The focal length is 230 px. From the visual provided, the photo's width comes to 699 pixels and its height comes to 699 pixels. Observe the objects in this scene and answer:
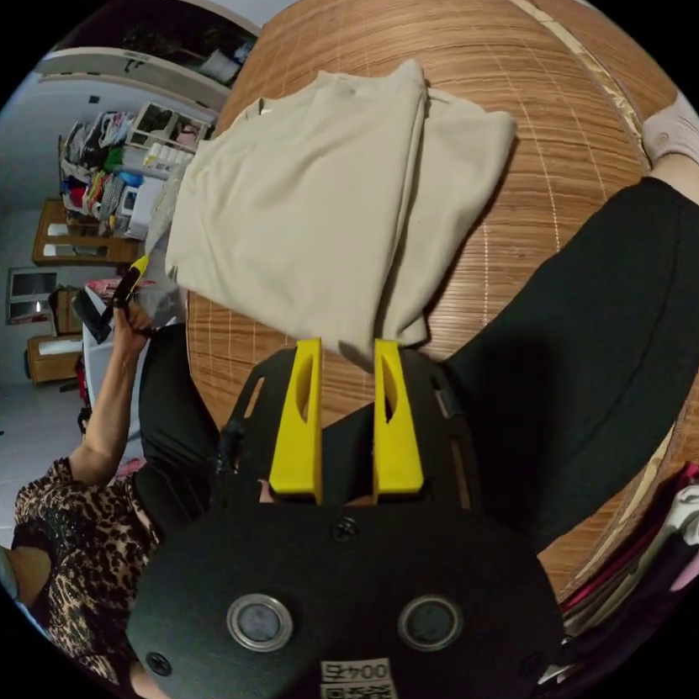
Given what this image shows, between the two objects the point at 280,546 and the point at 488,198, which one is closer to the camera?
the point at 280,546

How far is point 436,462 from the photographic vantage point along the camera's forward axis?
6.4 cm

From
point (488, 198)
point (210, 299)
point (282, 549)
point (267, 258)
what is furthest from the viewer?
point (210, 299)

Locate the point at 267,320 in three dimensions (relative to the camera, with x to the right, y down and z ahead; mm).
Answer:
(-97, -34, 267)

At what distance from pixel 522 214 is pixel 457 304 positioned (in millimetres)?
103

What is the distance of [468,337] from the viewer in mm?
194

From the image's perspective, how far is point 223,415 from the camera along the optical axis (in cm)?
40.9

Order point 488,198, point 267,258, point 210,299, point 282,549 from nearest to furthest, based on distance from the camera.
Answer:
point 282,549 → point 488,198 → point 267,258 → point 210,299

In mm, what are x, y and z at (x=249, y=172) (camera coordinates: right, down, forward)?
(-136, -240, 249)

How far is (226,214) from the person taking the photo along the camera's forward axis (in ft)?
0.912

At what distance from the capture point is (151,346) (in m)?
0.457

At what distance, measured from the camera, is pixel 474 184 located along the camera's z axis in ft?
0.482

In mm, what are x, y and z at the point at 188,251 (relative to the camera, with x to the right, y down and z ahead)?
(-283, -174, 336)

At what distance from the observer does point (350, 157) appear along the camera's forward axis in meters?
0.190

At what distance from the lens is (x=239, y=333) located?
34.0 cm

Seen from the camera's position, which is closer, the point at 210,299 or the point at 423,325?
the point at 423,325

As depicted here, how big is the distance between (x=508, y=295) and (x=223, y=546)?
0.755ft

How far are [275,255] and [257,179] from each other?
0.116 metres

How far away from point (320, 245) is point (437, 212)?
0.378 ft

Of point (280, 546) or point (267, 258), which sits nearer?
point (280, 546)

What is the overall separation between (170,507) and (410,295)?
0.428 meters

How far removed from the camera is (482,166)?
0.460ft

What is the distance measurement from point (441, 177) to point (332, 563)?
0.241 m
